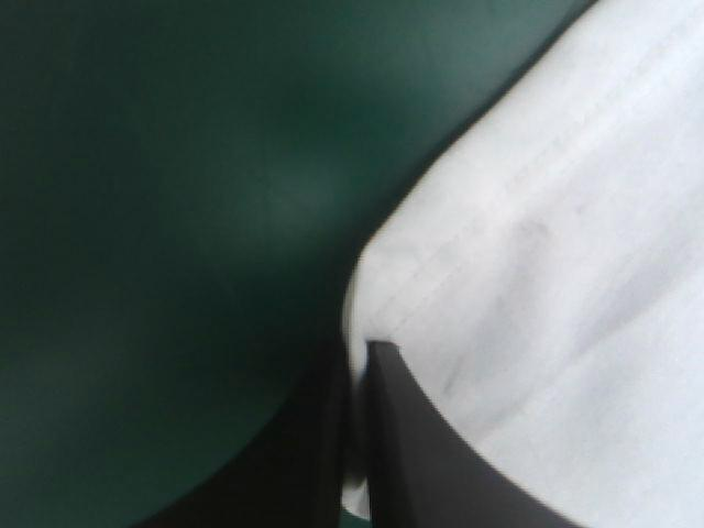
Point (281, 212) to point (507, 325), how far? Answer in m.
0.050 metres
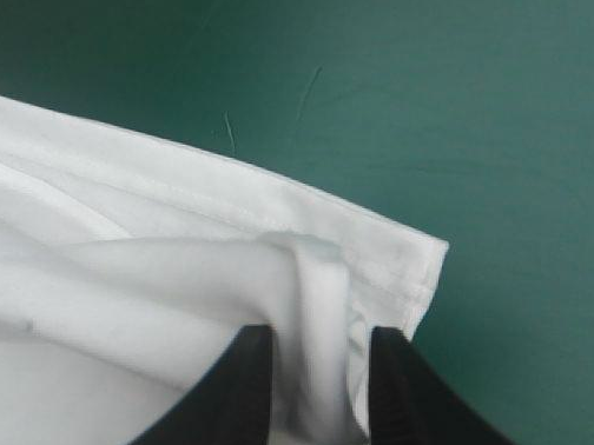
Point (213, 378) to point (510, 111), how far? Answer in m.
0.145 metres
